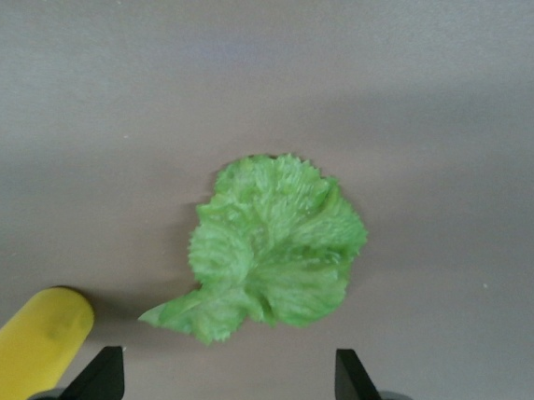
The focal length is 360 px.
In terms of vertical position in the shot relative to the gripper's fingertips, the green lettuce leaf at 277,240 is further up.
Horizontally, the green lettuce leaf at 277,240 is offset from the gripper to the right.
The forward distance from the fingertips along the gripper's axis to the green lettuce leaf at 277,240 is 8.4 cm.
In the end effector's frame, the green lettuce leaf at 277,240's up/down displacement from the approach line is 4.0 cm up.
